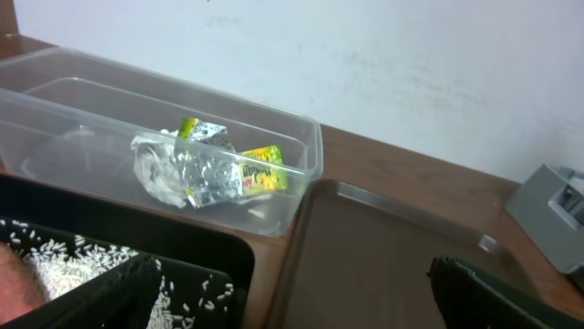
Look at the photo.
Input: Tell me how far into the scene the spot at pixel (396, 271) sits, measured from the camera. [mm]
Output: It's roughly 334 millimetres from the lens.
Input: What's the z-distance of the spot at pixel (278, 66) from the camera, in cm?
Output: I'd say 57.5 centimetres.
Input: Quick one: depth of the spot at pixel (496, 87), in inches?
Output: Roughly 22.2 inches from the viewpoint.
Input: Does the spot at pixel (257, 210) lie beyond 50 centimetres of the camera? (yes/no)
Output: No
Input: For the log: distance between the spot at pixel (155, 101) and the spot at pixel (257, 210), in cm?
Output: Approximately 19.8 centimetres.
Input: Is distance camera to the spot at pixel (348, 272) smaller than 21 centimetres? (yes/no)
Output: No
